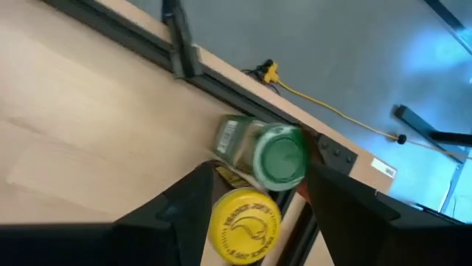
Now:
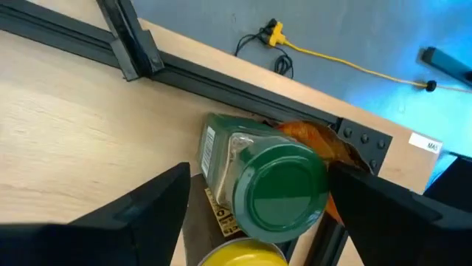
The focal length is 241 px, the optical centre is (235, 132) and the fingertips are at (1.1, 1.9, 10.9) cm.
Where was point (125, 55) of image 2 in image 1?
[178, 61]
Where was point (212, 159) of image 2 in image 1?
[232, 139]
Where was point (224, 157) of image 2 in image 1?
[244, 136]
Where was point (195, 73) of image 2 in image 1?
[223, 83]
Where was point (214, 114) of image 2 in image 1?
[233, 114]
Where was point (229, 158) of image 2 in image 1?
[247, 135]
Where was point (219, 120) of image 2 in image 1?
[237, 116]
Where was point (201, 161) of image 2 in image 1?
[217, 145]
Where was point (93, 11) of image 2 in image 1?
[159, 28]
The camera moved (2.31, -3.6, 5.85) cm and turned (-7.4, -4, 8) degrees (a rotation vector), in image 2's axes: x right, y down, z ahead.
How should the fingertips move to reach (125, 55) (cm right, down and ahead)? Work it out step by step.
In image 1: (178, 61)
Lens distortion: small
With the camera's turn undone = (178, 61) rotated by (7.4, 4, -8) degrees = (182, 35)
Parallax in x = 182 − 125 = 57 px
Pixels from centre = 182 − 235 = -53 px
Depth = (focal length × move right − pixels from centre × move ahead) / parallax = (241 × 2.31 − (-53) × 5.85) / 57 = (556.71 − (-310.05)) / 57 = 866.76 / 57 = 15.2 cm
Right of the camera = (x − centre x) × depth / focal length = (125 − 235) × 15.2 / 241 = -6.9 cm
Down from the camera = (y − centre y) × depth / focal length = (55 − 132) × 15.2 / 241 = -4.9 cm
Offset = (right, down, depth) − fingertips = (-6.9, -4.9, 15.2) − (1.1, 1.9, 10.9) = (-8.0, -6.8, 4.3) cm
Would closing now pinch that exact spot? no
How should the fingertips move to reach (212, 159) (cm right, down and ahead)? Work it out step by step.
In image 1: (232, 139)
Lens distortion: small
With the camera's turn undone = (232, 139) rotated by (7.4, 4, -8) degrees = (248, 107)
Parallax in y = 107 − 159 = -52 px
Pixels from centre = 107 − 132 = -25 px
Depth = (focal length × move down − pixels from centre × move ahead) / parallax = (241 × (-3.6) − (-25) × 5.85) / (-52) = (-867.6 − (-146.25)) / (-52) = -721.35 / (-52) = 13.9 cm
Right of the camera = (x − centre x) × depth / focal length = (212 − 235) × 13.9 / 241 = -1.3 cm
Down from the camera = (y − centre y) × depth / focal length = (159 − 132) × 13.9 / 241 = 1.6 cm
Offset = (right, down, depth) − fingertips = (-1.3, 1.6, 13.9) − (1.1, 1.9, 10.9) = (-2.4, -0.3, 3.0) cm
Would closing now pinch that exact spot? no
